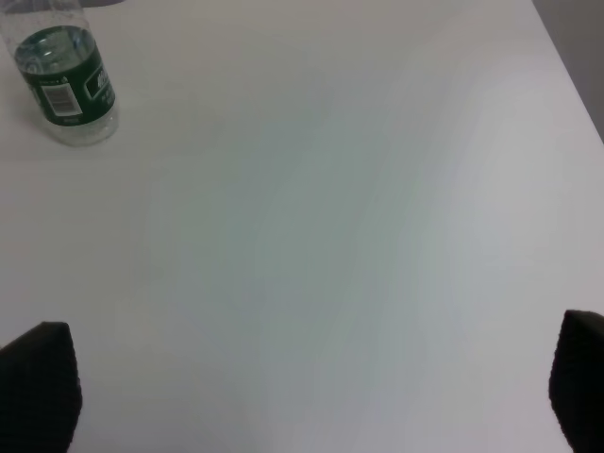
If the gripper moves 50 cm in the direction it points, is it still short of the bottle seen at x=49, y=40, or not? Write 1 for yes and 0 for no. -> 0
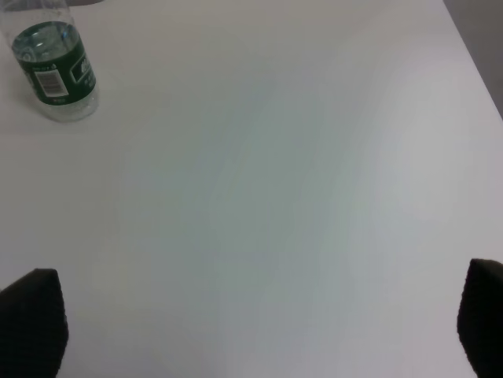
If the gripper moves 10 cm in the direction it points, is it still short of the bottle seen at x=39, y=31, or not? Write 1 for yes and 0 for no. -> 1
